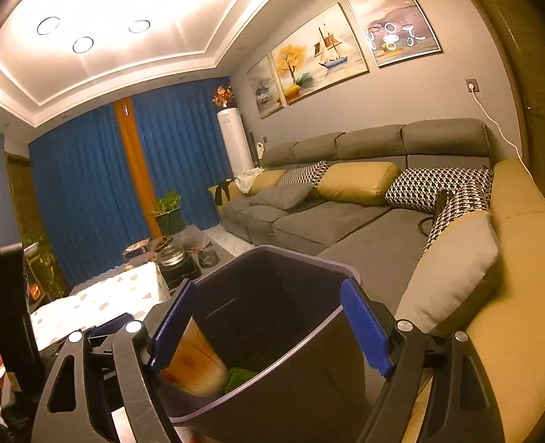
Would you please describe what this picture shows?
A gripper is positioned around a large dark container with a few items inside, in a living room with a long grey and yellow sofa, blue curtains and pictures on the wall.
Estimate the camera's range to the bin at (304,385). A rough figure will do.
Approximately 0.15 m.
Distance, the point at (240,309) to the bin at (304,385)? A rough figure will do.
Approximately 0.21 m.
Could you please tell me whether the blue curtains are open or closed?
They appear closed.
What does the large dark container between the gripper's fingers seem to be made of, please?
It looks like plastic.
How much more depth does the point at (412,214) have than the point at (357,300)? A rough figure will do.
Approximately 0.92 m.
